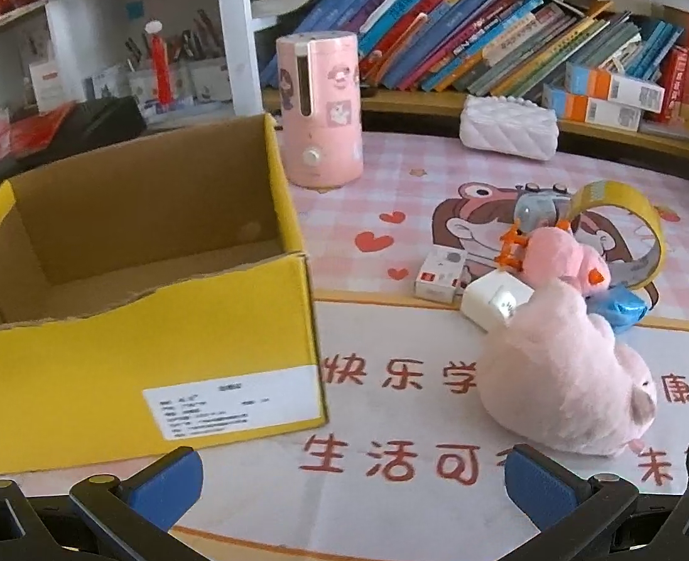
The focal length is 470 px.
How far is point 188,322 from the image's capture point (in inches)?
7.64

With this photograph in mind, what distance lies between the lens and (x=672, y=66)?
526 millimetres

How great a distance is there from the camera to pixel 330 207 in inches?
18.23

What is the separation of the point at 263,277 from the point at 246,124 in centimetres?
21.5

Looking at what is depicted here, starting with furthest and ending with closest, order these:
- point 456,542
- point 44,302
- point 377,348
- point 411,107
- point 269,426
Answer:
point 411,107 → point 44,302 → point 377,348 → point 269,426 → point 456,542

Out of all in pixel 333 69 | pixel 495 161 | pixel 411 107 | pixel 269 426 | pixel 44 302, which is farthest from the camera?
pixel 411 107

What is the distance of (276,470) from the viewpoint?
23.7 cm

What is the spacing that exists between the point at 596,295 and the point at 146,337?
11.60 inches

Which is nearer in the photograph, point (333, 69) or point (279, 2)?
point (333, 69)

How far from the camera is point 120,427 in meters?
0.225

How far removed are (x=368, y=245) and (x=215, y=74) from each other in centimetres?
58.3

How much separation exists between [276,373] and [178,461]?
109 mm

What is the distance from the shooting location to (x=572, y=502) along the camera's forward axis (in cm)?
8.8

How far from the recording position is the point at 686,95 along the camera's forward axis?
58.6 centimetres

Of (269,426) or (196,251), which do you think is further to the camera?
(196,251)

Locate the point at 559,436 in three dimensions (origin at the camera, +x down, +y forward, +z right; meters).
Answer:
(0.077, 0.210, 0.109)

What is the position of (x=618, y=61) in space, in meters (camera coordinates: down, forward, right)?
(-0.341, 0.561, 0.400)

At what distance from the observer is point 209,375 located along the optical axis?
0.704 ft

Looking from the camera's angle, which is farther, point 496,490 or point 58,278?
point 58,278

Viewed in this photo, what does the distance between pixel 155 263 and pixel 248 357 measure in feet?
0.762

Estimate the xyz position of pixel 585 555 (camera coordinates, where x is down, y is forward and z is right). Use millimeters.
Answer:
(46, 62, 41)

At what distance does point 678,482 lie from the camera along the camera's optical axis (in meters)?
0.204

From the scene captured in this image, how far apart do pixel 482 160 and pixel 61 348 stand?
50.4cm
